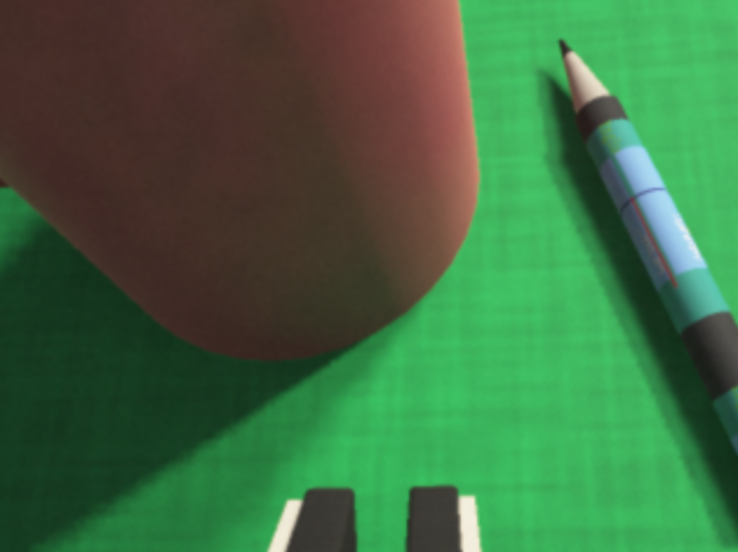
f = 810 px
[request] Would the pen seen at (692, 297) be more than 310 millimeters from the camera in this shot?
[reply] No.
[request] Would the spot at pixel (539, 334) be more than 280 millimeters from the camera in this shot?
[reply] No.
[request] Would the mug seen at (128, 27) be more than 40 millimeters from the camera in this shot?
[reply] Yes.
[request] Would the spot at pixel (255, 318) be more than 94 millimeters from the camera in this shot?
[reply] Yes.
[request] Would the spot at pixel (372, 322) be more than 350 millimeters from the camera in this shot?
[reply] No.
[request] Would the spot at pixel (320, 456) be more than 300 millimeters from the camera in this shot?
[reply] No.
